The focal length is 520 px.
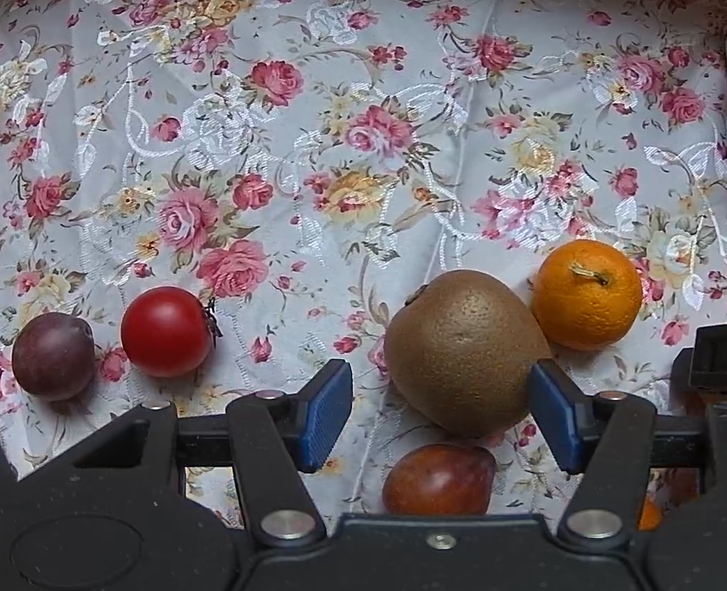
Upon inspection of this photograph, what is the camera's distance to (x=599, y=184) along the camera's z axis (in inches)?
8.41

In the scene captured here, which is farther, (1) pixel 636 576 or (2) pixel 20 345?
(2) pixel 20 345

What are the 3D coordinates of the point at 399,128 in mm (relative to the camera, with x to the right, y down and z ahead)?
(14, -72, 218)

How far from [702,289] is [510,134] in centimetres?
11.6

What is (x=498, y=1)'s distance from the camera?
9.23 inches

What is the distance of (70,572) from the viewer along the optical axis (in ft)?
0.17

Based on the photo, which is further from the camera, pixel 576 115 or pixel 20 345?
pixel 576 115

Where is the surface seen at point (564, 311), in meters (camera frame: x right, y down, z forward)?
(0.071, 0.006, 0.175)

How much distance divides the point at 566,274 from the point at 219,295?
133 mm

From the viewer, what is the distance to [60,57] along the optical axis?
23.0 centimetres

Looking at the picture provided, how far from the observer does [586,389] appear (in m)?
0.20

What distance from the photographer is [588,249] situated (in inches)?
6.97

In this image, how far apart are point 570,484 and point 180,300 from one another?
0.16m

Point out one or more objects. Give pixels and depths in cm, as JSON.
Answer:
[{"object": "loose mandarin", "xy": [585, 294], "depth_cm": 17.0}, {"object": "brown kiwi", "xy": [463, 348], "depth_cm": 14.3}, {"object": "reddish fruit", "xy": [438, 479], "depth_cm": 16.6}, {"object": "loose plum", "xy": [53, 356], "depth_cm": 17.2}, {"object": "loose tomato", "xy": [166, 329], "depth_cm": 17.6}]

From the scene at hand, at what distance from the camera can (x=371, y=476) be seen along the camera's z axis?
7.43 inches

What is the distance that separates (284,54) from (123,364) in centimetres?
15.7

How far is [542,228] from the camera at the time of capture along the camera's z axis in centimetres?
20.9

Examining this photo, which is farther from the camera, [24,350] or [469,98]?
[469,98]
